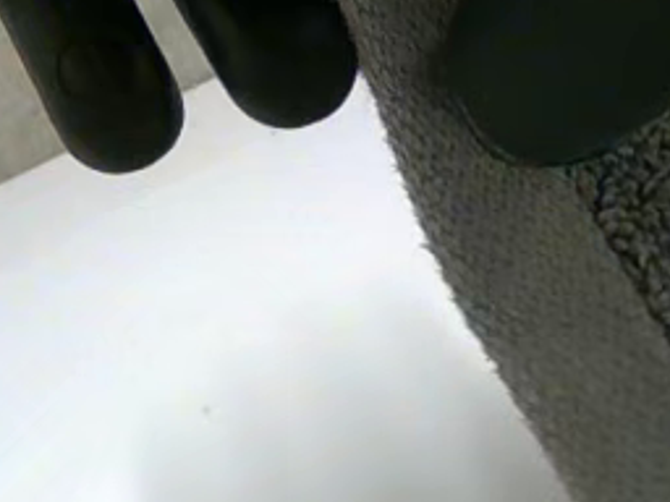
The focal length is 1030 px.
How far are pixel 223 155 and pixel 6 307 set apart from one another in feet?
0.416

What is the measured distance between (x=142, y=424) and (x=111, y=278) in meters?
0.127

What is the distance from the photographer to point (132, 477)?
1.032 feet

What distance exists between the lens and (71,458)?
33.7 cm

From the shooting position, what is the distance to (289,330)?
0.349 meters

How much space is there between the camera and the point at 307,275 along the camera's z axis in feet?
1.243

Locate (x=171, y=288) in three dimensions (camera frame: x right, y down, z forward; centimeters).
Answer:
(-6.4, 1.4, 41.6)

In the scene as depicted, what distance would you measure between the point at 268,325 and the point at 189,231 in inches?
4.47

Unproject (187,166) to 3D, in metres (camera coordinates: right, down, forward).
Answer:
(-0.076, -0.045, 0.538)

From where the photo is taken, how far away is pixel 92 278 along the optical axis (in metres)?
0.460

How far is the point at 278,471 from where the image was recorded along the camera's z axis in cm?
28.7

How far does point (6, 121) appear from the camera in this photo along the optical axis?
0.647 metres

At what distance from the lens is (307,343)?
1.108ft

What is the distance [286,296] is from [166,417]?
6.3 centimetres

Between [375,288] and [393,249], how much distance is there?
2.3cm

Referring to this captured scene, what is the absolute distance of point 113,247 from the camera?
18.93 inches

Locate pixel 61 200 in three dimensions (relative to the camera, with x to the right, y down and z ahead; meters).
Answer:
(-0.149, -0.029, 0.576)
